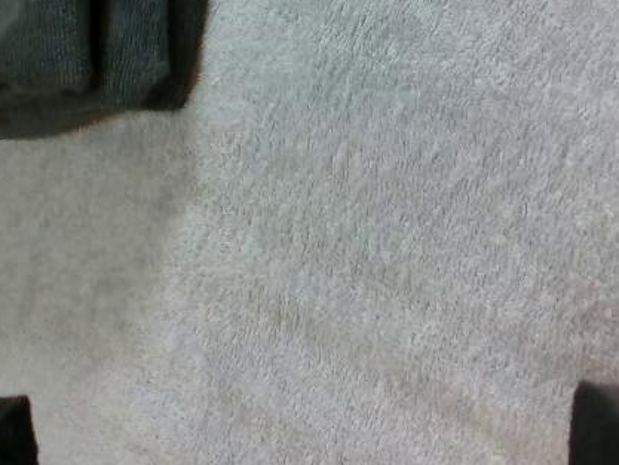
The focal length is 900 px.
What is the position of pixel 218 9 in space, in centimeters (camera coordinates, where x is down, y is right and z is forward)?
(-10.5, -4.3, 42.2)

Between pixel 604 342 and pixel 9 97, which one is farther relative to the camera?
pixel 9 97

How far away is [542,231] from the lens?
324 mm

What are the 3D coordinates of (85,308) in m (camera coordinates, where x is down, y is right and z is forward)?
(0.037, -0.110, 0.437)

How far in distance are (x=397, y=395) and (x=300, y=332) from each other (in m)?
0.049

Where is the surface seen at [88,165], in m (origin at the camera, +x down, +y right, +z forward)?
(-0.034, -0.112, 0.451)

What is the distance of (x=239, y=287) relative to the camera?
390mm

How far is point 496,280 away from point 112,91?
0.187 m

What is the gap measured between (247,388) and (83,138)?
0.163 m

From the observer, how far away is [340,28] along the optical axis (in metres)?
0.385

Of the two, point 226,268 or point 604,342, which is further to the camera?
point 226,268

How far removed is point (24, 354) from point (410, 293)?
8.56 inches

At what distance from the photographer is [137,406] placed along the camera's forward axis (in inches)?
16.16

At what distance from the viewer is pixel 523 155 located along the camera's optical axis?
13.12 inches

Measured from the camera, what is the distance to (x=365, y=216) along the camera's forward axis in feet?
1.191

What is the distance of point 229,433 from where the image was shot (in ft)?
1.253

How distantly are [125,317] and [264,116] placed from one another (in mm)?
116

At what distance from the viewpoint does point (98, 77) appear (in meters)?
0.400

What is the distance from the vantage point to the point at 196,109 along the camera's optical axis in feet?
1.377

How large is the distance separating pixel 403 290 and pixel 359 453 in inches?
2.53
